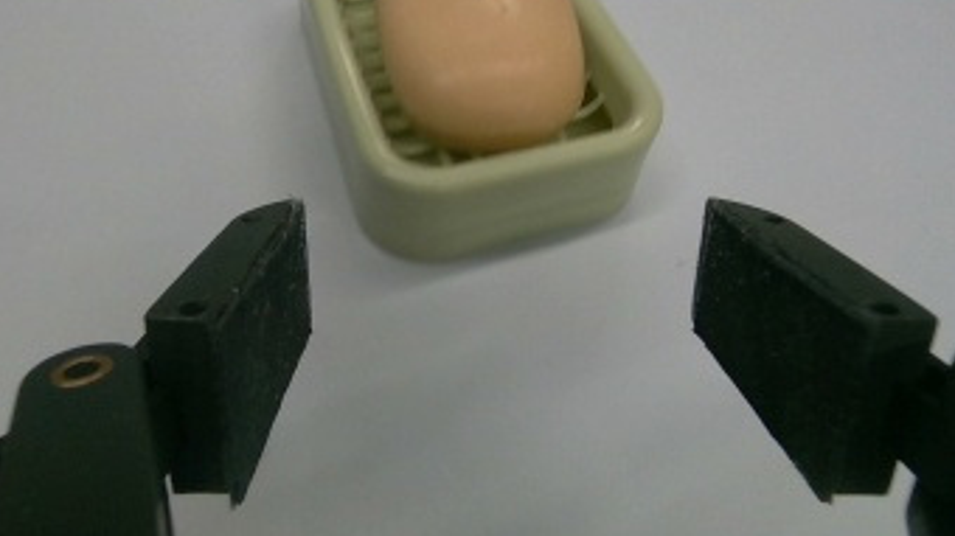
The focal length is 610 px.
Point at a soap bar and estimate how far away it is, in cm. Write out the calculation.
Location: (481, 43)
Endpoints: (382, 47), (573, 15)
Size in the image = √((573 - 382)² + (47 - 15)²) = 194 px
True size ≈ 5.3 cm
Distance from the camera = focal length × true size / size in the image = 610 × 5.3 / 194 = 16.7 cm
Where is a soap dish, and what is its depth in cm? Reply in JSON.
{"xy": [448, 203], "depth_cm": 15.3}
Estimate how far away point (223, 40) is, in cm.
21.5
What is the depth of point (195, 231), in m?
0.172
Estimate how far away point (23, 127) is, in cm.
18.9
